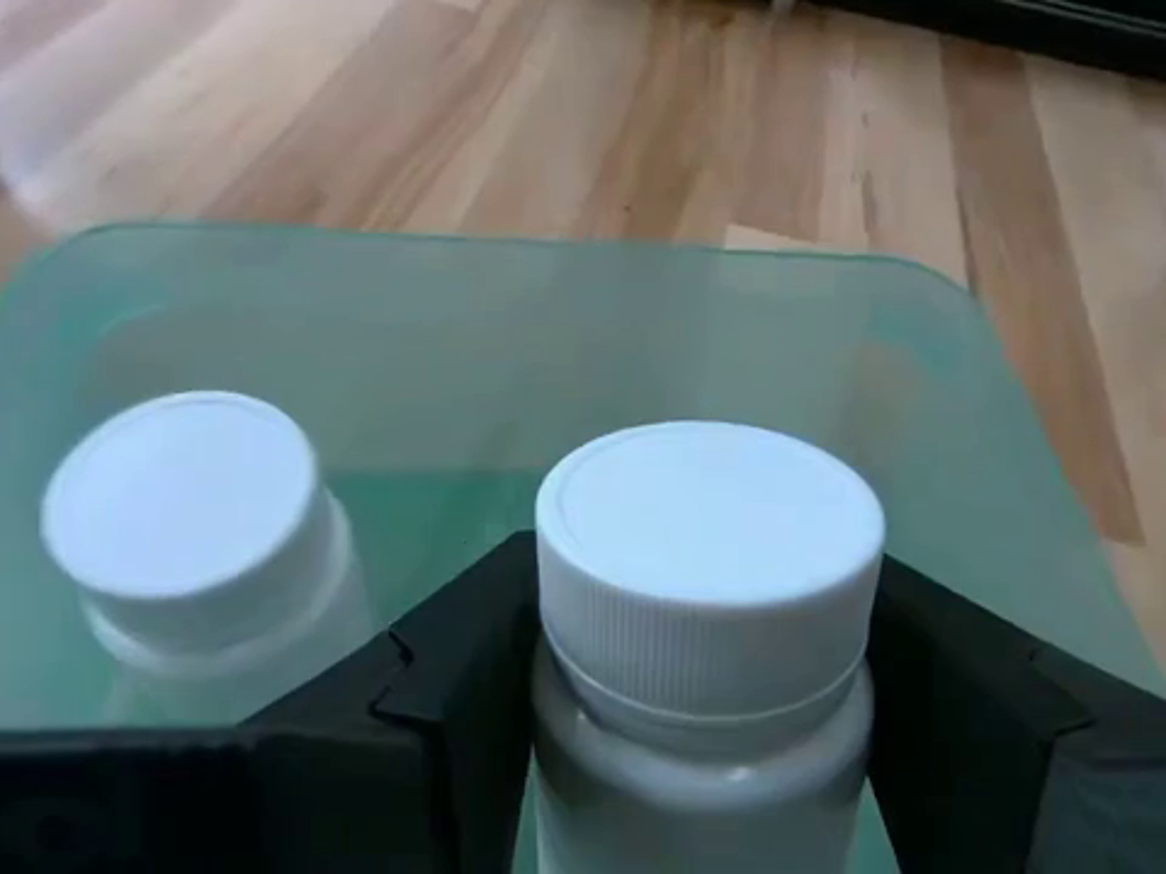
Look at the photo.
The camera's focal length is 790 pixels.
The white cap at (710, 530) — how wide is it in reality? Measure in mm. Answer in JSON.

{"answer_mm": 32}

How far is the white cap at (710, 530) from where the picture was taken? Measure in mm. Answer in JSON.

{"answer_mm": 77}

